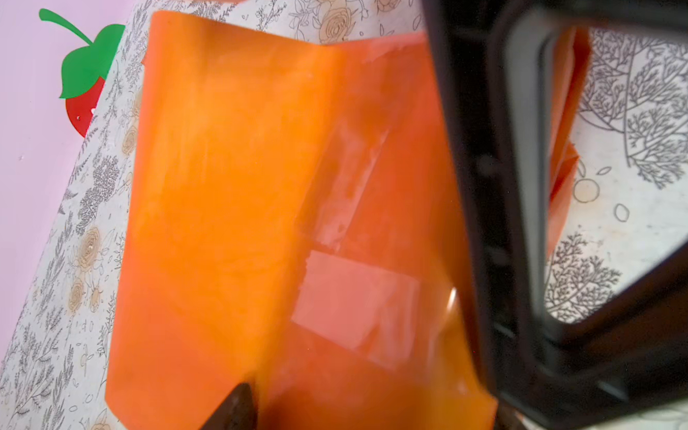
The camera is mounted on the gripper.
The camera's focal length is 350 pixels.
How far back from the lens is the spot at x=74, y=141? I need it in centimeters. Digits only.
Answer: 46.0
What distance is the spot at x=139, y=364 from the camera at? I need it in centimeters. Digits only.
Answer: 12.9
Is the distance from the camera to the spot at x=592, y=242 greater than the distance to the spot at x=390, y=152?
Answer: Yes.
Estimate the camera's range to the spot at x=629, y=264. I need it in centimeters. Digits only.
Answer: 11.8
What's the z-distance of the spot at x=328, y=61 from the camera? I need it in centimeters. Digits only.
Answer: 10.6
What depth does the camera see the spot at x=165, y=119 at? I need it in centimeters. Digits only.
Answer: 12.6
